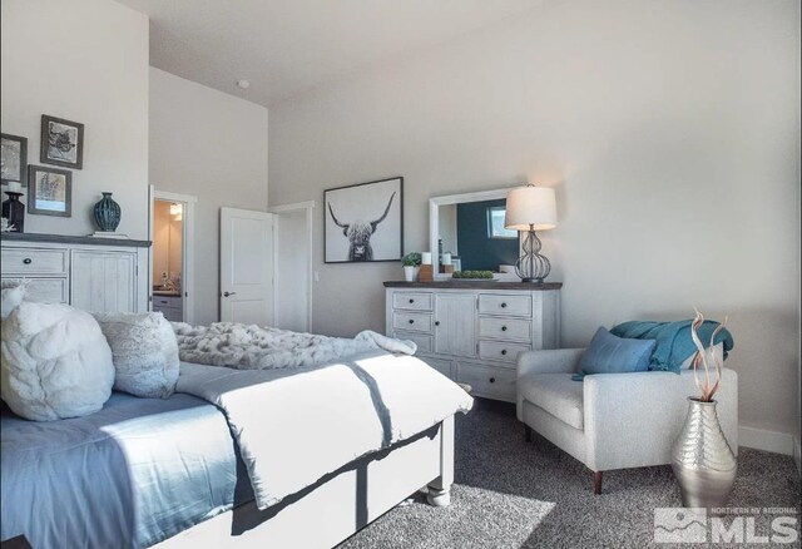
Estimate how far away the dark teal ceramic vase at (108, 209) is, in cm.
341.2
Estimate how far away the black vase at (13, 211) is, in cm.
282.4
